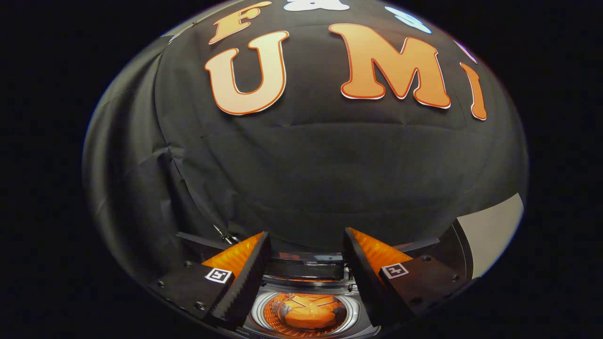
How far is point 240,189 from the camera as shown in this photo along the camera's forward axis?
601mm

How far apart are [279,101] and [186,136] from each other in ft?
1.377

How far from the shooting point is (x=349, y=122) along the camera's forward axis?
1.237 feet

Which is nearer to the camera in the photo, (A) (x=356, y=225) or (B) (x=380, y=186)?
(B) (x=380, y=186)

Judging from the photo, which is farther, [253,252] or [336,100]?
[336,100]

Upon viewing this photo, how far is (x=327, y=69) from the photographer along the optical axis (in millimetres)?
300

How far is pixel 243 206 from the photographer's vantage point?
663 mm

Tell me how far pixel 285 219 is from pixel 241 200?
221 mm

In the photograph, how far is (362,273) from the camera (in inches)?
2.92

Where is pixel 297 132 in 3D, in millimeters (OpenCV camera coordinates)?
(-24, -131, 422)

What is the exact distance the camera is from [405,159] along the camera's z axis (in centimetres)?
40.0

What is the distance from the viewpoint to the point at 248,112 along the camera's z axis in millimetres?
408

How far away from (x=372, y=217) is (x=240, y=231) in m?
0.672

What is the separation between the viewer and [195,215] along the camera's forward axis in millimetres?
562

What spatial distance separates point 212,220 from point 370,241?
29.24 inches

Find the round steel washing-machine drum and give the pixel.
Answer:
[306,313]

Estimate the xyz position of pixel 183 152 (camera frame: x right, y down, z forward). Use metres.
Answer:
(-0.498, -0.091, 0.461)

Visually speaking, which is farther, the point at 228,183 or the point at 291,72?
the point at 228,183
